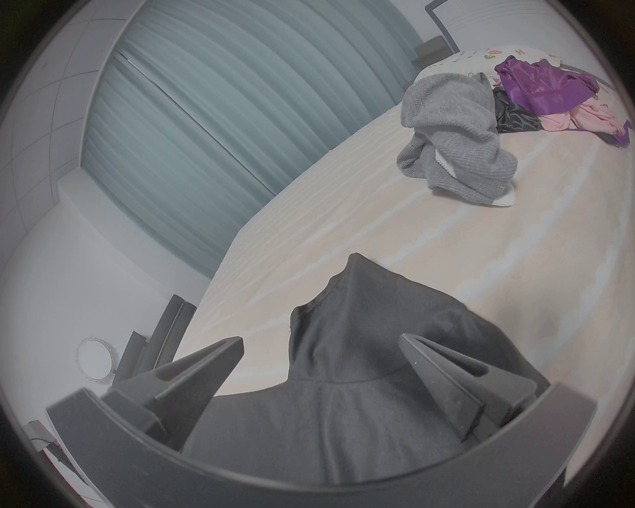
**Question:** Distance of pixel (x=379, y=404) from the lens?
A. 9.4 centimeters
B. 5.3 centimeters
**Answer:** A

**Question:** Which of pixel (x=355, y=246) and pixel (x=194, y=308) is at the front, depth-wise?
A. pixel (x=355, y=246)
B. pixel (x=194, y=308)
**Answer:** A

**Question:** Pixel (x=206, y=143) and pixel (x=359, y=249): which of them is farther from the lens?
A. pixel (x=359, y=249)
B. pixel (x=206, y=143)
**Answer:** B

**Question:** What's the z-distance of pixel (x=382, y=223) from the camera?
A. 23.5 centimeters
B. 35.8 centimeters
**Answer:** A

**Question:** What is the distance between the camera and pixel (x=392, y=257)?
A. 18.9 centimeters
B. 10.9 centimeters
**Answer:** A

